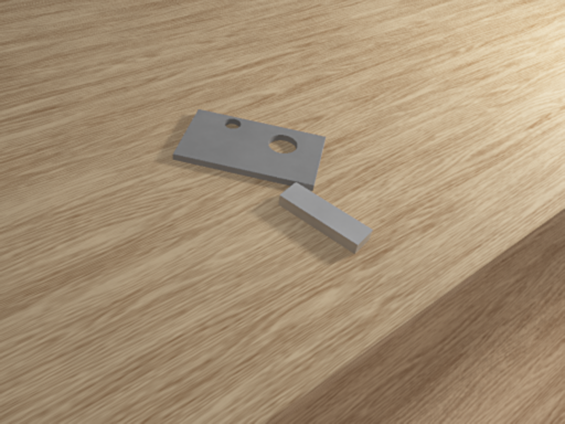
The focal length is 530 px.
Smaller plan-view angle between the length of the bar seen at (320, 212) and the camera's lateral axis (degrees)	39
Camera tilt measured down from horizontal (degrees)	45
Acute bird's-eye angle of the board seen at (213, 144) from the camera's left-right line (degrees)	12
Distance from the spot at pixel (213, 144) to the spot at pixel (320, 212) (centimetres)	18.0
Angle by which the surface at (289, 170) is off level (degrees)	0
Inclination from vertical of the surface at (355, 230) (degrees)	90
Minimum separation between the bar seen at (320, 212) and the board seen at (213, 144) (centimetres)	0.9
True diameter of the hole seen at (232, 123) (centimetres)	2.4
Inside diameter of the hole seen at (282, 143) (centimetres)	4.0
